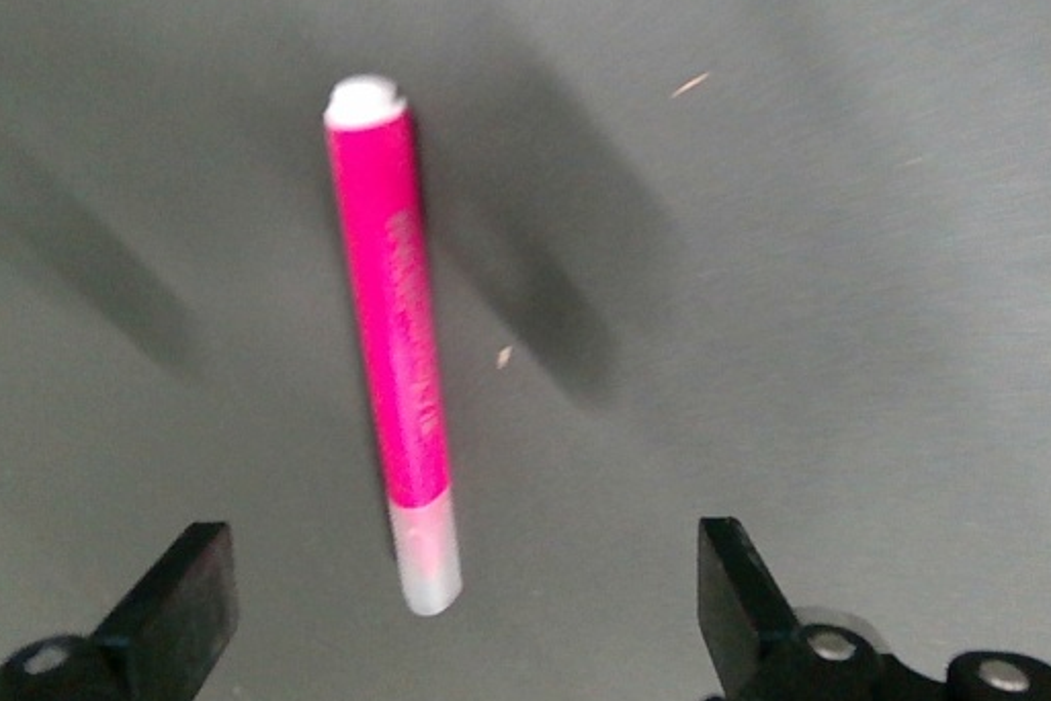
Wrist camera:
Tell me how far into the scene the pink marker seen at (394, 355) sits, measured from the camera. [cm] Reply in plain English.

Seen from the camera, the pink marker seen at (394, 355) lies at a depth of 16.4 cm.

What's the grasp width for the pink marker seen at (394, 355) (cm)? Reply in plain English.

The width of the pink marker seen at (394, 355) is 1.6 cm.

